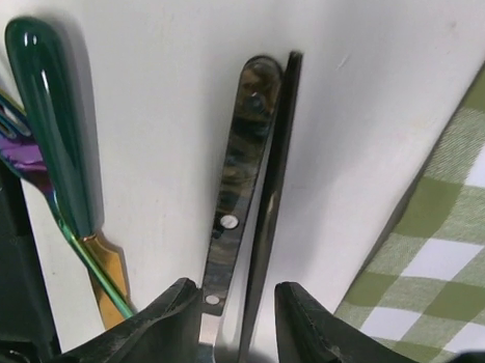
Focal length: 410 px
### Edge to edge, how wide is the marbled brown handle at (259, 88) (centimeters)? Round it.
Close to 1cm.

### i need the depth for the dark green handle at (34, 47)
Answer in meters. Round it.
Around 0.11m.

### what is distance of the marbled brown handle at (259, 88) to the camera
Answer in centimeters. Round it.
Close to 12cm.

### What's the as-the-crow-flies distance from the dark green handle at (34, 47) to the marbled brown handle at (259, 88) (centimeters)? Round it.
It comes to 6cm.

